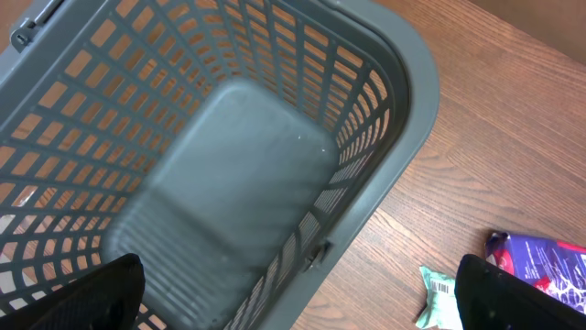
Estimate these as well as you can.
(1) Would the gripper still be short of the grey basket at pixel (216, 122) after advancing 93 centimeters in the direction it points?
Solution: no
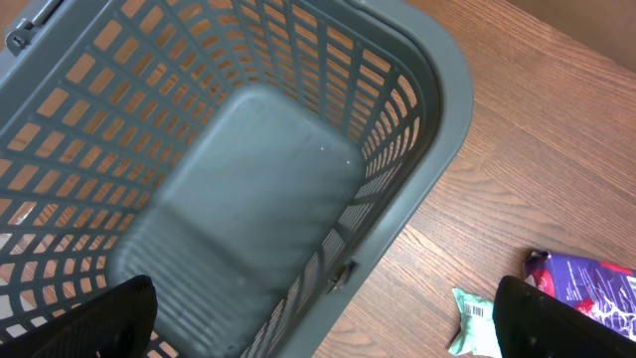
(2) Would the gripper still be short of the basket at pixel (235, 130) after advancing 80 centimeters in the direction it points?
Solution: no
